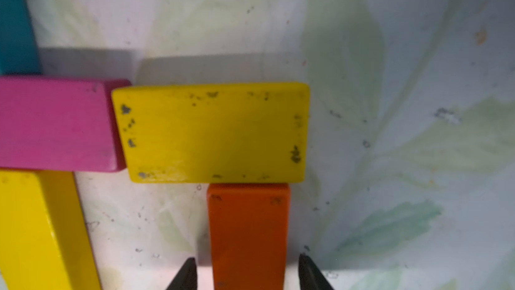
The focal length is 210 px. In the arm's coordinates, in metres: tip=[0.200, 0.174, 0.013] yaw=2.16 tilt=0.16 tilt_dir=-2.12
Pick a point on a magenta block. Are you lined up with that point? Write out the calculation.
Magenta block: at (28, 123)
Spot straight below the gripper: (242, 263)
Gap right in the picture ≈ -0.068 m
Gap up in the picture ≈ 0.061 m
Picture right, in the arm's axes = (cos(yaw), sin(yaw)) = (cos(2.16), sin(2.16)) = (-0.556, 0.831)
Picture up, in the arm's axes = (-sin(yaw), cos(yaw)) = (-0.831, -0.556)
Move = gap right × picture right + gap up × picture up = -0.068 × (-0.556, 0.831) + 0.061 × (-0.831, -0.556) = (-0.013, -0.090) m
New position = tip + move = (0.200, 0.174) + (-0.013, -0.090) = (0.187, 0.084) m
Length of the move = √((-0.013)² + (-0.090)²) = 0.091 m
Lined up (within 0.02 m)? 0.091 ≥ 0.02, so no
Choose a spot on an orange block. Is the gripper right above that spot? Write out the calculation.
Orange block: at (248, 237)
Spot straight below the gripper: (242, 263)
Gap right in the picture ≈ 0.003 m
Gap up in the picture ≈ 0.024 m
Picture right, in the arm's axes = (cos(yaw), sin(yaw)) = (cos(2.16), sin(2.16)) = (-0.556, 0.831)
Picture up, in the arm's axes = (-sin(yaw), cos(yaw)) = (-0.831, -0.556)
Move = gap right × picture right + gap up × picture up = 0.003 × (-0.556, 0.831) + 0.024 × (-0.831, -0.556) = (-0.022, -0.011) m
New position = tip + move = (0.200, 0.174) + (-0.022, -0.011) = (0.178, 0.163) m
Length of the move = √((-0.022)² + (-0.011)²) = 0.025 m
Lined up (within 0.02 m)? 0.025 ≥ 0.02, so no
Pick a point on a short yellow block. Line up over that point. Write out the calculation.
Short yellow block: at (212, 133)
Spot straight below the gripper: (242, 263)
Gap right in the picture ≈ -0.009 m
Gap up in the picture ≈ 0.060 m
Picture right, in the arm's axes = (cos(yaw), sin(yaw)) = (cos(2.16), sin(2.16)) = (-0.556, 0.831)
Picture up, in the arm's axes = (-sin(yaw), cos(yaw)) = (-0.831, -0.556)
Move = gap right × picture right + gap up × picture up = -0.009 × (-0.556, 0.831) + 0.060 × (-0.831, -0.556) = (-0.045, -0.041) m
New position = tip + move = (0.200, 0.174) + (-0.045, -0.041) = (0.155, 0.133) m
Length of the move = √((-0.045)² + (-0.041)²) = 0.061 m
Lined up before moving (within 0.02 m)? 0.061 ≥ 0.02, so no
